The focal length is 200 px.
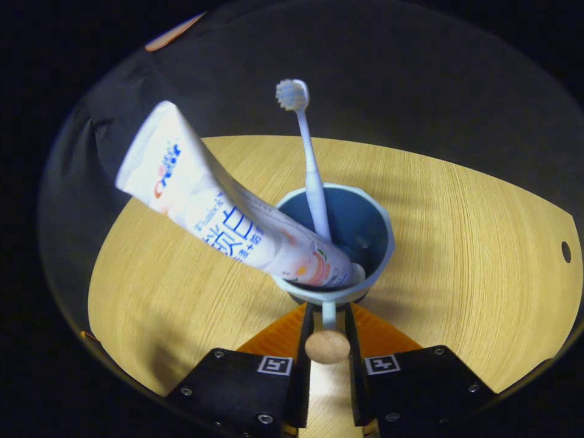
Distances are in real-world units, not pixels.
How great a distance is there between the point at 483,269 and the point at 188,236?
42.7cm

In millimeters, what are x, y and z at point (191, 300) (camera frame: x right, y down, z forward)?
(-141, 120, 217)

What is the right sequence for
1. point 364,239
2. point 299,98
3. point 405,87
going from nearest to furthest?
point 299,98
point 364,239
point 405,87

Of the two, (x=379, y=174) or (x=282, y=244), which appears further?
(x=379, y=174)

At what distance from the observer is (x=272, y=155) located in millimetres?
348

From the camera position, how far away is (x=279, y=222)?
0.309 feet

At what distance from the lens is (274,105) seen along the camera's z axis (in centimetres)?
31.8

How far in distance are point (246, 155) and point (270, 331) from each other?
35.2 centimetres

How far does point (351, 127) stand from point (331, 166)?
101 mm

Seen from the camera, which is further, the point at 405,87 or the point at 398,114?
the point at 398,114

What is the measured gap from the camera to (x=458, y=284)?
0.497 feet

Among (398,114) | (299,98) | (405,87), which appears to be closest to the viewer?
(299,98)

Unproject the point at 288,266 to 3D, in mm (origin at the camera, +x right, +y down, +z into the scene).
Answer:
(-2, 26, 91)

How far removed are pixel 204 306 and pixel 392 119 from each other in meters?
0.421

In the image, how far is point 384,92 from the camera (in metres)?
0.212

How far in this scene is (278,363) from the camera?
0.062 m

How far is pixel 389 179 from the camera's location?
10.19 inches

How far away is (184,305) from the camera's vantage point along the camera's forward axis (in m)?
0.214

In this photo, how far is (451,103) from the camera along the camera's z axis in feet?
0.541

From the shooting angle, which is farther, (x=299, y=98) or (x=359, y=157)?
(x=359, y=157)

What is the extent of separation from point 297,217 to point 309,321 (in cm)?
8.3

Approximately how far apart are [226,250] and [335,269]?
70 mm

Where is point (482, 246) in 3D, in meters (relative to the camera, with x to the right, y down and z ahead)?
(0.249, 0.041, 0.163)
